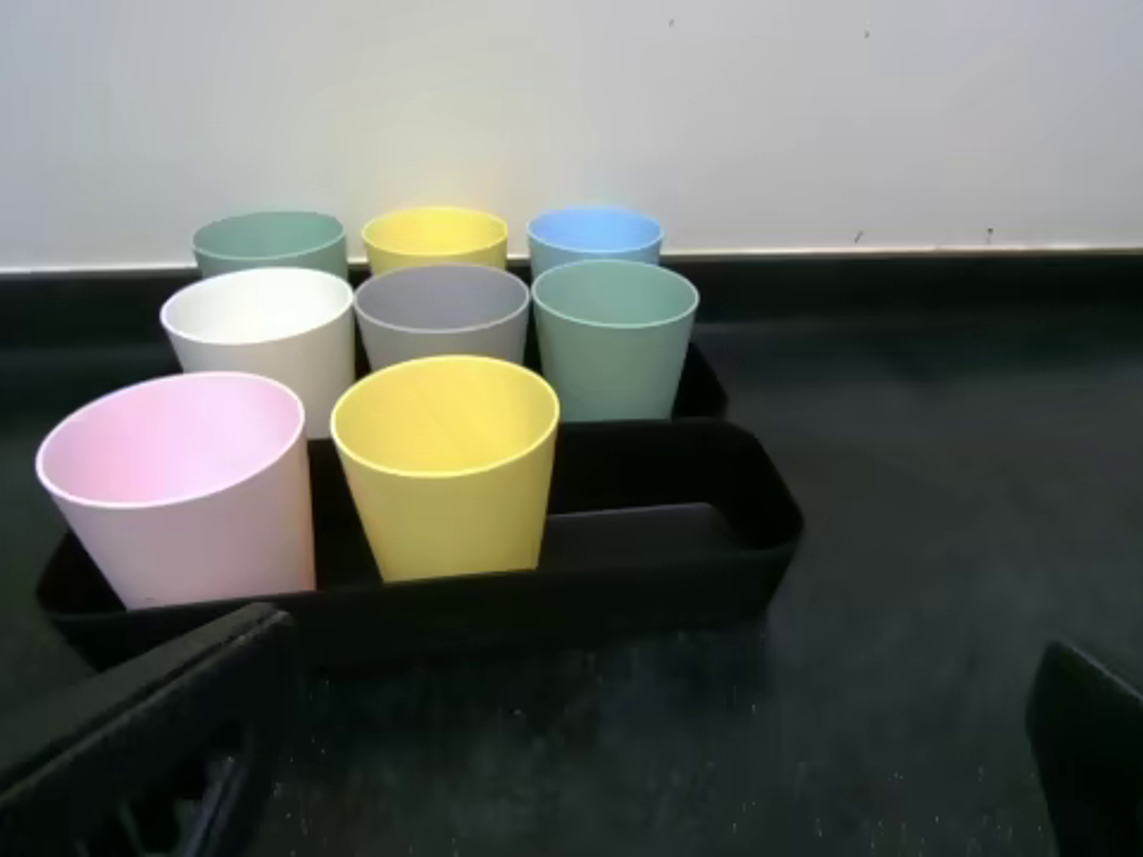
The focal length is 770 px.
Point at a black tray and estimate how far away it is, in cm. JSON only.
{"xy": [675, 522], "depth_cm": 34.2}
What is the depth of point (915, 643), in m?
0.295
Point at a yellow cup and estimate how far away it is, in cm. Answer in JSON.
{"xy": [446, 417], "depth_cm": 28.9}
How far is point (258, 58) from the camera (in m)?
0.400
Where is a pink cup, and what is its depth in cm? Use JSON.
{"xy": [172, 465], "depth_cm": 27.2}
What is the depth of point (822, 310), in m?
0.540
